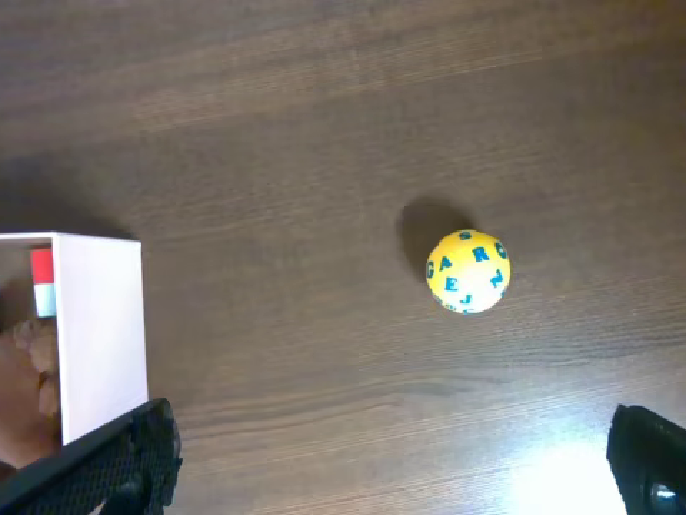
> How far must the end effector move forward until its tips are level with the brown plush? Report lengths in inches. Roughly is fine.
7 inches
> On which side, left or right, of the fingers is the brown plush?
left
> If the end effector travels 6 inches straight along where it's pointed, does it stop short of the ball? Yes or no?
yes
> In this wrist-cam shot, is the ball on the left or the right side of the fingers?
right
